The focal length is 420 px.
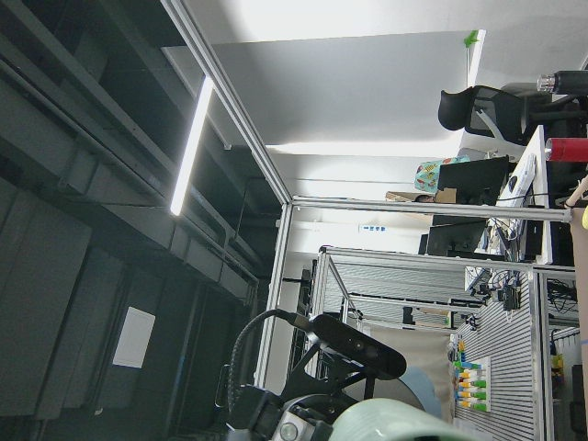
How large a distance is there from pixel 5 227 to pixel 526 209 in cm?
277.7

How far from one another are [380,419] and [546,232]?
6.496ft

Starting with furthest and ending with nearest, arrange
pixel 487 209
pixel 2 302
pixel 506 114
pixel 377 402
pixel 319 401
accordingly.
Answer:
pixel 506 114 → pixel 2 302 → pixel 487 209 → pixel 319 401 → pixel 377 402

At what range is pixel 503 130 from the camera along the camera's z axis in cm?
285.6

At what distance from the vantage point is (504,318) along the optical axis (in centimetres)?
216.3

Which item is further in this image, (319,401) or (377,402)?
(319,401)

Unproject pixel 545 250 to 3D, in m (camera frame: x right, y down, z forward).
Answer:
(1.085, 0.136, 1.829)

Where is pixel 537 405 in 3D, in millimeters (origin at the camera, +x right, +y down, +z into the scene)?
(927, 710, 1605)

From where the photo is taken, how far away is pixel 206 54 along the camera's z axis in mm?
852

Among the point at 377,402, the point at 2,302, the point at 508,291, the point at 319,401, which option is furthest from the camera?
the point at 2,302

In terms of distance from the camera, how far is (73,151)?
269.5cm

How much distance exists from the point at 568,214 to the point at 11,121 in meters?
2.587

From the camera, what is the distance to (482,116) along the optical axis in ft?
9.472

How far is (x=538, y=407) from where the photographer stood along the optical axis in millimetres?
1600

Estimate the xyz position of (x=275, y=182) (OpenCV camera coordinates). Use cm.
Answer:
(-6.0, -11.6, 133.8)

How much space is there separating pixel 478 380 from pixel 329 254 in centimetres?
125.3

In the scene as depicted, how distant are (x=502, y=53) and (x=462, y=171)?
65.81 inches

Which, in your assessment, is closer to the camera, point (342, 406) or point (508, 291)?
point (342, 406)

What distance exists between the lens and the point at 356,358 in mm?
352

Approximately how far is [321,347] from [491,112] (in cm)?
288.0

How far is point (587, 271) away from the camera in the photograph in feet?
3.839

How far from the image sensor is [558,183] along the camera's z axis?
6.392ft

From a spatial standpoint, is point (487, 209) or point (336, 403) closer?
point (336, 403)
